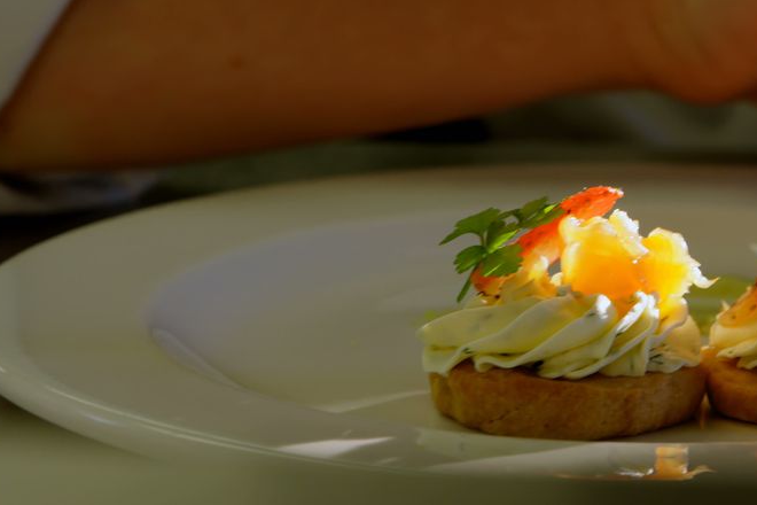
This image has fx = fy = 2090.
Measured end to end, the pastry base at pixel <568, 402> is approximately 57 mm.
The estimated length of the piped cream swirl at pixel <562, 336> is 61 mm.
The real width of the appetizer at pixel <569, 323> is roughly 58 mm.
